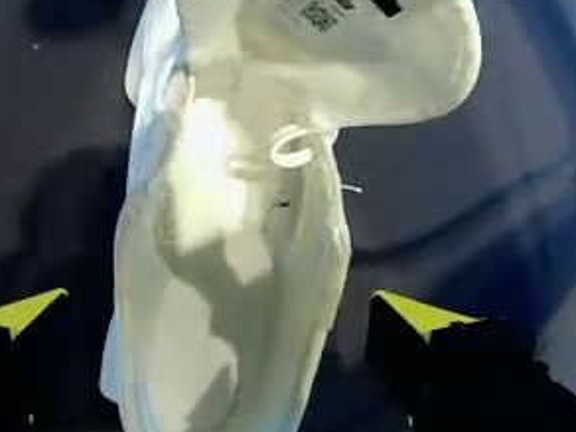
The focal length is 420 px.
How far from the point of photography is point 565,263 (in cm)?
32.3

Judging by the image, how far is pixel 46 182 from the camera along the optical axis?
196mm

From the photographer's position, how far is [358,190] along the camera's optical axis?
253 mm

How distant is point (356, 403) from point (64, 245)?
20.2 cm

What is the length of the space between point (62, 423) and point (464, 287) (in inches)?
10.78

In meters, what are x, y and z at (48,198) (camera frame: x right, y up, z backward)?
(-0.127, 0.006, -0.197)

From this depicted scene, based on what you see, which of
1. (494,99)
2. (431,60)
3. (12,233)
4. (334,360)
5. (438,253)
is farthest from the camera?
(494,99)

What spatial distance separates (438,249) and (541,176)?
0.133 meters

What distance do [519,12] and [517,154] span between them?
141mm

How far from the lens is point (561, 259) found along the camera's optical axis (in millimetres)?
321

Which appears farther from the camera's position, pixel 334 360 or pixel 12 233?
pixel 334 360

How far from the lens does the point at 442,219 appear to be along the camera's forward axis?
0.274 metres

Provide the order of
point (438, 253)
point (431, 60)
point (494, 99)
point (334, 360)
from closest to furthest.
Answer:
point (431, 60) → point (334, 360) → point (438, 253) → point (494, 99)

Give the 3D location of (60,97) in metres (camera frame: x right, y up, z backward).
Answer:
(-0.125, 0.062, -0.198)

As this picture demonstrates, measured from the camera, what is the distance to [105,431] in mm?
205

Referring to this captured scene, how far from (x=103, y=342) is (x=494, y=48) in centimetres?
35.5

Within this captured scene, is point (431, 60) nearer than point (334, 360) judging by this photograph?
Yes

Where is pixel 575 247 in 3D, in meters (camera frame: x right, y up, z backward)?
(0.274, -0.043, -0.329)

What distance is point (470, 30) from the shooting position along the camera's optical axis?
78 mm

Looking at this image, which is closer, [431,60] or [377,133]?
[431,60]

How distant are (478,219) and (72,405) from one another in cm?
29.1

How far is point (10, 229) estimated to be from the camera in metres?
0.190

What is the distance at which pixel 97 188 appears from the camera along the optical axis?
20.5 cm
